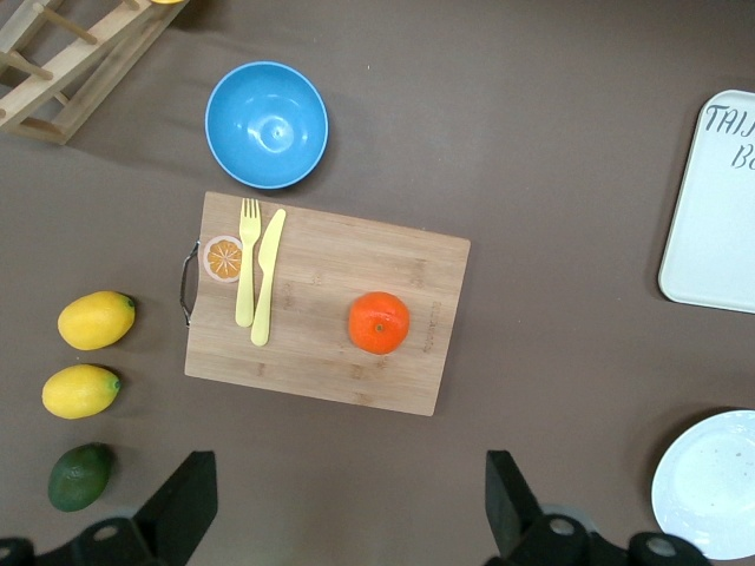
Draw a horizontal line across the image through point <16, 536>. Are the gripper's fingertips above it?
yes
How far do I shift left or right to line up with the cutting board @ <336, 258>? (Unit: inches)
1.8 inches left
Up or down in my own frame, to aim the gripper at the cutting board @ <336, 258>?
up
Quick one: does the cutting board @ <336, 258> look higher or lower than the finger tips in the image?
higher
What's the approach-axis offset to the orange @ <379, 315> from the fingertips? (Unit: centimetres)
36.5 centimetres
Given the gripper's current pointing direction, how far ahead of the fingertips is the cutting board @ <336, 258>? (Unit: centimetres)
41.5 centimetres
